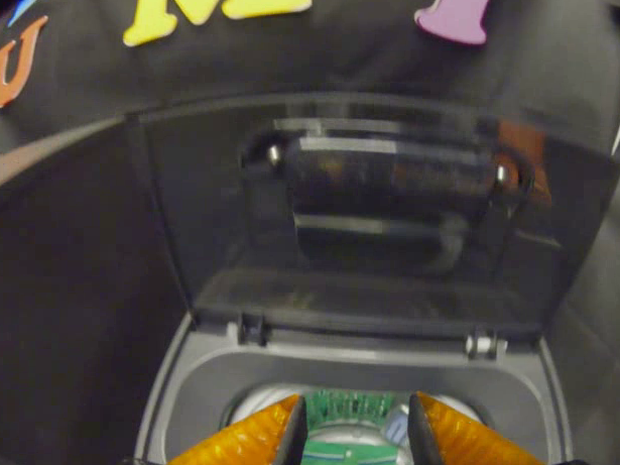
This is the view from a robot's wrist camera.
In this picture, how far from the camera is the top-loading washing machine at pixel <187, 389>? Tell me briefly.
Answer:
Around 24.2 centimeters.
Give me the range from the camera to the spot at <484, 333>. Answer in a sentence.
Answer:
It's roughly 26.5 centimeters from the lens.
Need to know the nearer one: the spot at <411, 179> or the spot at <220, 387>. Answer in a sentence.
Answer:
The spot at <411, 179> is nearer the lens.
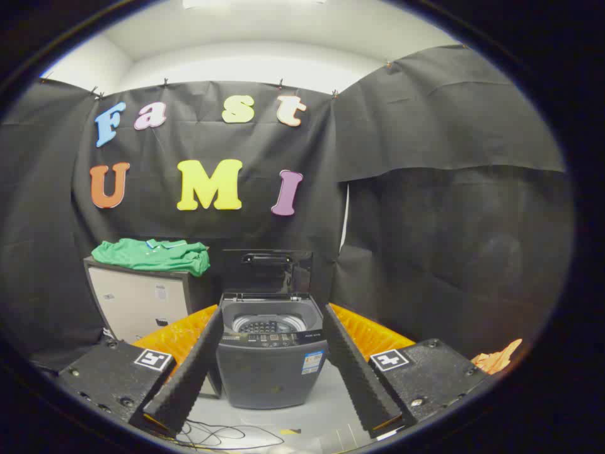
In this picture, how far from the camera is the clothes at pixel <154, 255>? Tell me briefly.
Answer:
Around 49.0 centimeters.
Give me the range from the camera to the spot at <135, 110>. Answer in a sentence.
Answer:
It's roughly 71.0 centimeters from the lens.
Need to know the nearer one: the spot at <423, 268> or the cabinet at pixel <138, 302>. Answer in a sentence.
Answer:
The cabinet at pixel <138, 302> is nearer the lens.
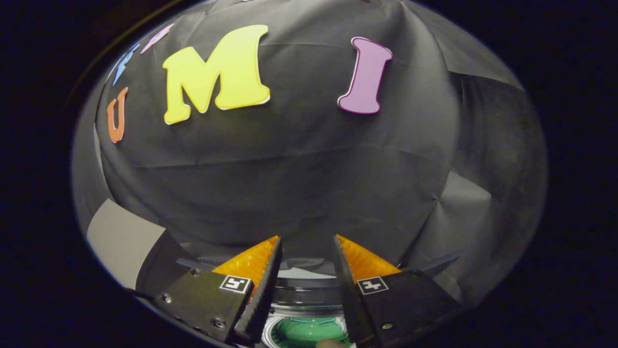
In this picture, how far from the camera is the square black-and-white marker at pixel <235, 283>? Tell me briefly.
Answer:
Around 6.0 centimeters.
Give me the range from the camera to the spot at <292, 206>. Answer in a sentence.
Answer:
It's roughly 52.6 centimeters from the lens.
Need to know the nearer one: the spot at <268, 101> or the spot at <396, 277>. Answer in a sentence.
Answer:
The spot at <396, 277> is nearer the lens.
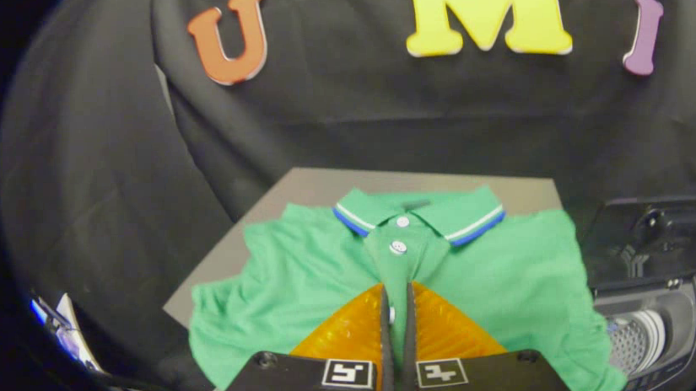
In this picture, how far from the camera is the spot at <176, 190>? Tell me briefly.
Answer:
Around 83.5 centimeters.
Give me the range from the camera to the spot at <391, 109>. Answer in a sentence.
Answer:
It's roughly 56.6 centimeters from the lens.
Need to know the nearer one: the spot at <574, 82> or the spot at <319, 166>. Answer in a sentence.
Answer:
The spot at <574, 82> is nearer the lens.
